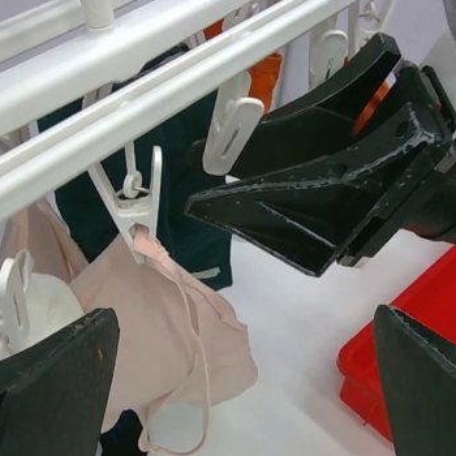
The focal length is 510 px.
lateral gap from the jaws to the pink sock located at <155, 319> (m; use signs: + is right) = -0.04
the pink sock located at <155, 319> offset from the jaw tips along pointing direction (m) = 0.06
